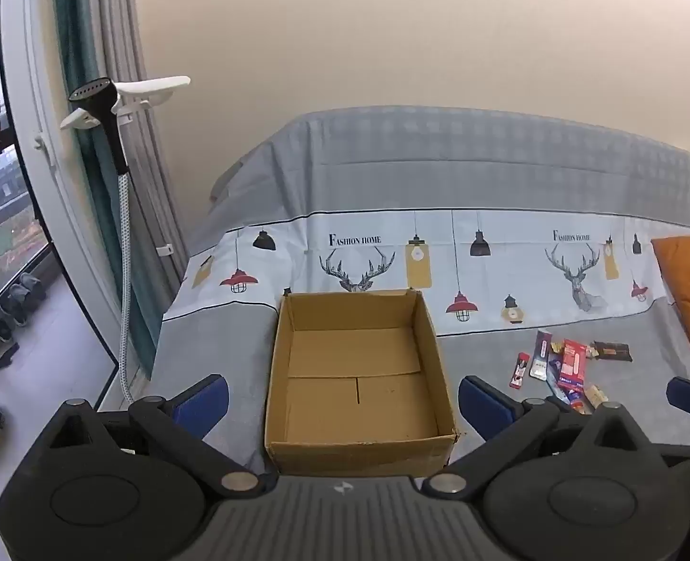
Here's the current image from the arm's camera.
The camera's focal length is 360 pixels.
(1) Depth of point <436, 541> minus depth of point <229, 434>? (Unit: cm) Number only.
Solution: -41.8
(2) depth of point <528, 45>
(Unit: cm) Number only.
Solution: 76.4
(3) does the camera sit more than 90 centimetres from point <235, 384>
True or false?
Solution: False
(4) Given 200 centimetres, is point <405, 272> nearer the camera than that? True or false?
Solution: True
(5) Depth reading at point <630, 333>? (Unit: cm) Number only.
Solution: 71.6
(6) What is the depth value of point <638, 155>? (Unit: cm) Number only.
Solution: 78.5
